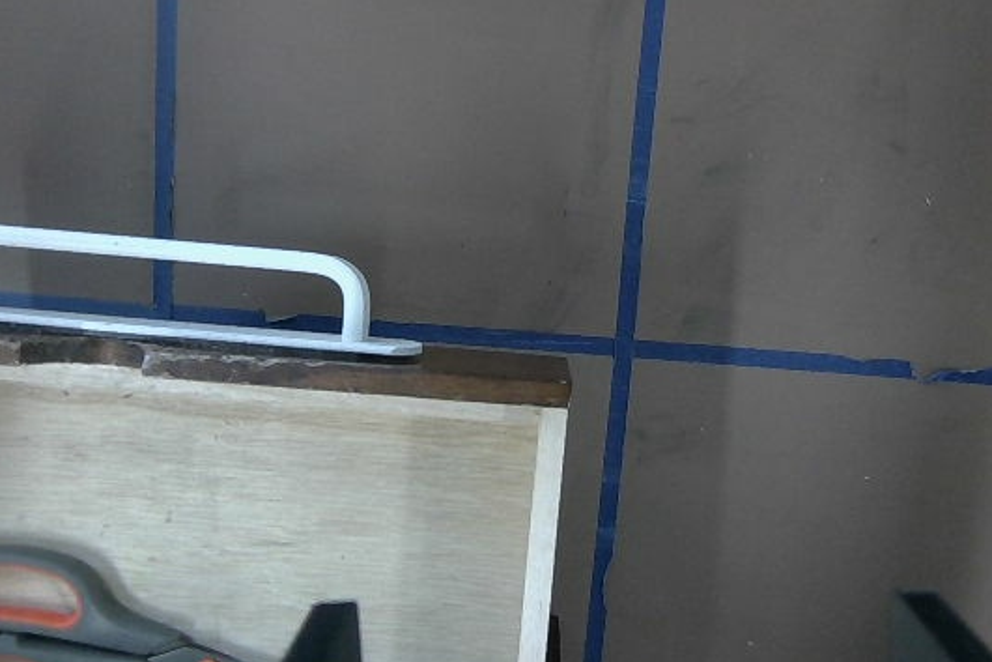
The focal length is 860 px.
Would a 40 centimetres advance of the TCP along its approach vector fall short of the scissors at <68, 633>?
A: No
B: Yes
A
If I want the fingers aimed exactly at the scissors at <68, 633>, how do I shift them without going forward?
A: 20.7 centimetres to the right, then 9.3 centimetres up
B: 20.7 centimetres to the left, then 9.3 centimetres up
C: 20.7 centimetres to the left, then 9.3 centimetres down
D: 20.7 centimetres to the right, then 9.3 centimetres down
C
